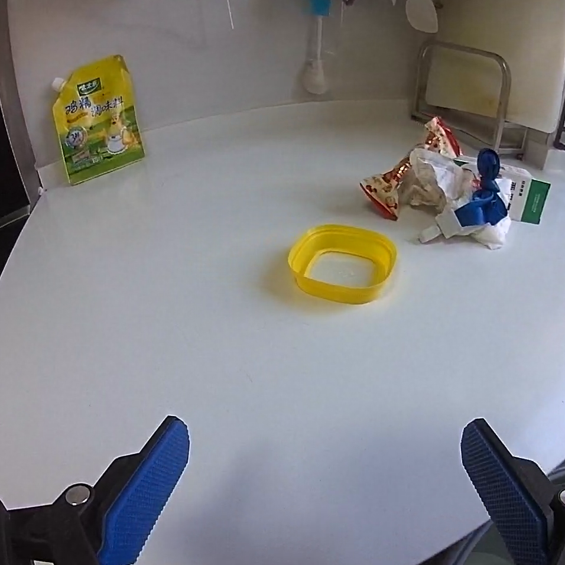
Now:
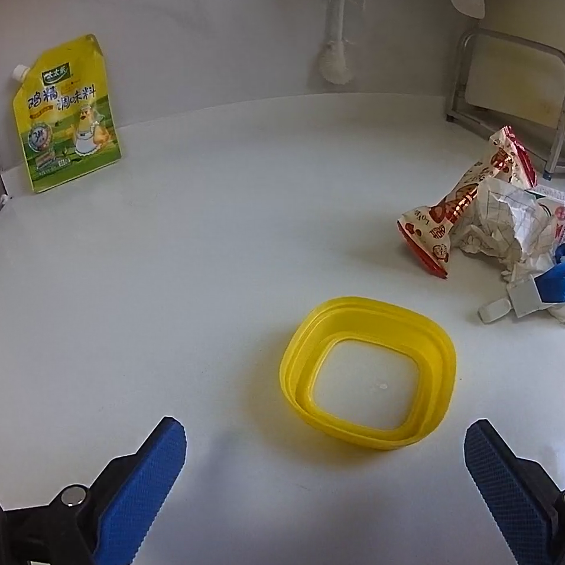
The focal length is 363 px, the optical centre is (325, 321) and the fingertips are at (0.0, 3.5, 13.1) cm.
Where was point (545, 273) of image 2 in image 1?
[462, 207]
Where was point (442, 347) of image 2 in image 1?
[389, 249]
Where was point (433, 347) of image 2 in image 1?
[384, 251]
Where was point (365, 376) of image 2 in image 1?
[341, 268]
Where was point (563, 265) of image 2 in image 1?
[476, 201]
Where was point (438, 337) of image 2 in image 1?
[386, 244]
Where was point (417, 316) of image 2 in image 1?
[372, 233]
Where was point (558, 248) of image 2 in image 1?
[474, 193]
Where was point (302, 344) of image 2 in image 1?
[300, 248]
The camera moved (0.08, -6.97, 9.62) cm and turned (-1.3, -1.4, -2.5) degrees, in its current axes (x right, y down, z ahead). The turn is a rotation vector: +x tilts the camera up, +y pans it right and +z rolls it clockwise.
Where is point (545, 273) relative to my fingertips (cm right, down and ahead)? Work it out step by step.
Match in image 1: (462, 207)
Lens distortion: too large to triangulate
Estimated depth ≈ 17.7 cm
Right of the camera ≈ 12.4 cm
Down from the camera ≈ -2.7 cm
From the fingertips = (right, down, depth) - fingertips = (12.4, -2.7, 17.7) - (0.0, 3.5, 13.1) = (12.4, -6.2, 4.6) cm
Between the fingers? no
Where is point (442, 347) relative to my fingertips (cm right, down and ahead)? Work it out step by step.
Match in image 1: (389, 249)
Lens distortion: small
With the camera's turn undone = (389, 249) rotated by (1.3, 1.4, 2.5) degrees = (402, 243)
Disparity in y = 243 - 347 = -104 px
Pixels from centre = 243 - 321 = -78 px
Depth = (focal length · move down - pixels from centre · move ahead) / disparity = (363 · (-6.97) - (-78) · 9.62) / (-104) = (-2530.11 - (-750.36)) / (-104) = -1779.75 / (-104) = 17.1 cm
Right of the camera ≈ 5.7 cm
Down from the camera ≈ 1.3 cm
From the fingertips = (right, down, depth) - fingertips = (5.7, 1.3, 17.1) - (0.0, 3.5, 13.1) = (5.7, -2.2, 4.0) cm
Between the fingers? no
